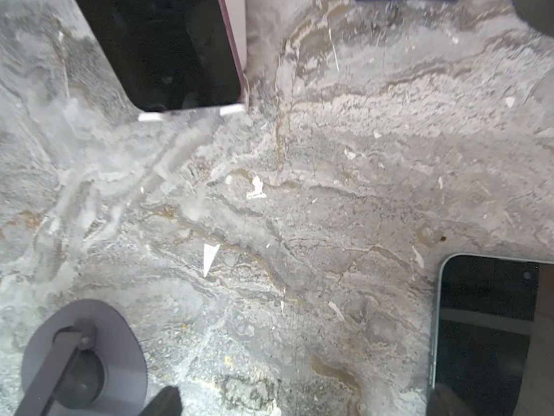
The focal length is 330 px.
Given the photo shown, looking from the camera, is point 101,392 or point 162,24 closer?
point 162,24

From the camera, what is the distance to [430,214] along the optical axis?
7.19 inches

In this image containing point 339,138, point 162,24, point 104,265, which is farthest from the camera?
point 104,265

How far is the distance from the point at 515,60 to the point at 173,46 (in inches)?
7.57

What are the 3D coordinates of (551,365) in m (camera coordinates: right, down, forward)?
(0.139, 0.075, 0.153)

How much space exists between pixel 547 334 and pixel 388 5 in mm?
195

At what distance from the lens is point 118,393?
8.23 inches

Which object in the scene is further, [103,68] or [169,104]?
[103,68]

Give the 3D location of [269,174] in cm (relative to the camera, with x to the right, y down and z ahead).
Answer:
(-0.4, -1.9, 20.5)

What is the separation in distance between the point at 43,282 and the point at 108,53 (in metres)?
0.146

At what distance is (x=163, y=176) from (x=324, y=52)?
12.7cm

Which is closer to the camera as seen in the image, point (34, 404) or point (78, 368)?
point (34, 404)

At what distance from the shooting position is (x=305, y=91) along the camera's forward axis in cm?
20.6

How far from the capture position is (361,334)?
0.183 m

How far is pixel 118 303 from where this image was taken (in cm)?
21.7

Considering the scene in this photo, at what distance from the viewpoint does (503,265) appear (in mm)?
163

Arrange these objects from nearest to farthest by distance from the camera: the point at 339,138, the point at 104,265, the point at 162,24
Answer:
the point at 162,24 < the point at 339,138 < the point at 104,265

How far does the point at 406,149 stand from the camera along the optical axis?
0.189 metres

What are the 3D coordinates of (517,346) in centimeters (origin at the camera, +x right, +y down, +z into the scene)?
(12.4, 6.7, 15.8)

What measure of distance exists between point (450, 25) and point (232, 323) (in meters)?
0.213

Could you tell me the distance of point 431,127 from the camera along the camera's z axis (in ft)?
0.616

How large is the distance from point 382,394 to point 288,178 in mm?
128

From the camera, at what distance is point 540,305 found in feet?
0.512
